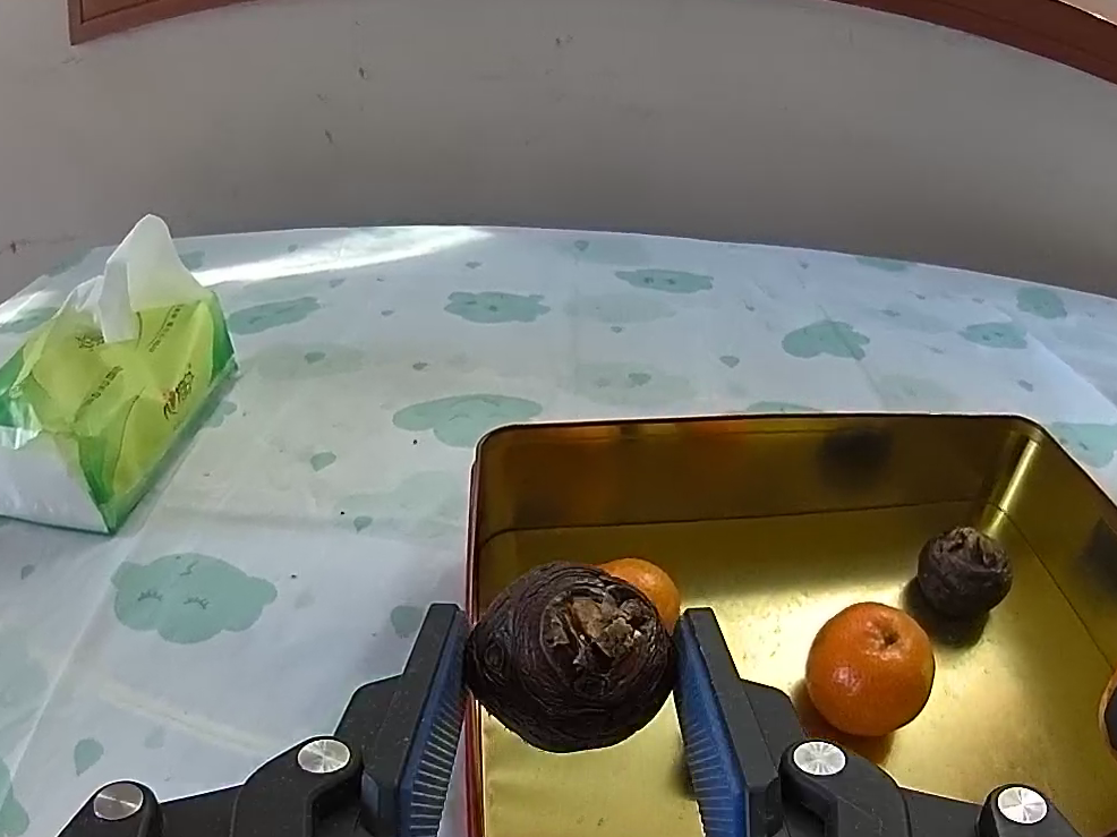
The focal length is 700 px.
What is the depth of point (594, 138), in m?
0.603
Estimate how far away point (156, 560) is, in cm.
23.8
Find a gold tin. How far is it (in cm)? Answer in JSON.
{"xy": [791, 469], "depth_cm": 25.7}
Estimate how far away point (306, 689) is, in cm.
19.9
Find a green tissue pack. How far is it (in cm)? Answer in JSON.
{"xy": [101, 400], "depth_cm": 24.3}
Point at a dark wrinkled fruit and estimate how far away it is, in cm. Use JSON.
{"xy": [965, 570], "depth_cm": 21.9}
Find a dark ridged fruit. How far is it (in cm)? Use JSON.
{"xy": [572, 667], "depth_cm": 10.6}
